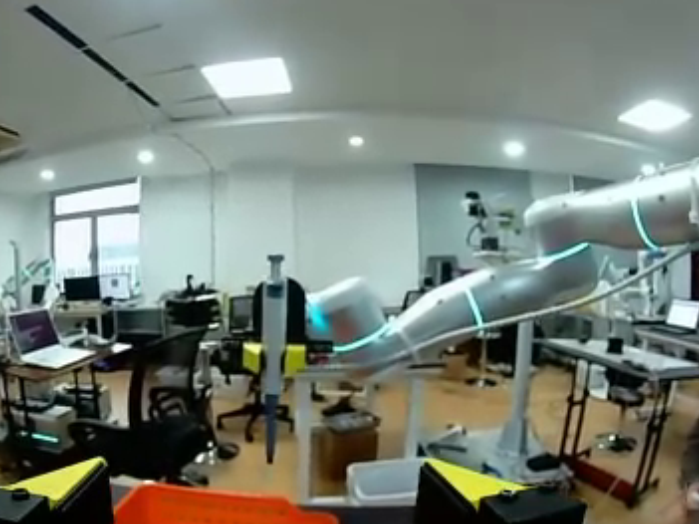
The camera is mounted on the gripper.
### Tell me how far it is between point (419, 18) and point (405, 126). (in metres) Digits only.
1.76

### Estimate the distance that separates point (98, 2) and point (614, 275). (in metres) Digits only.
6.05

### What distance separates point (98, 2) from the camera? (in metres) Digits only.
1.63

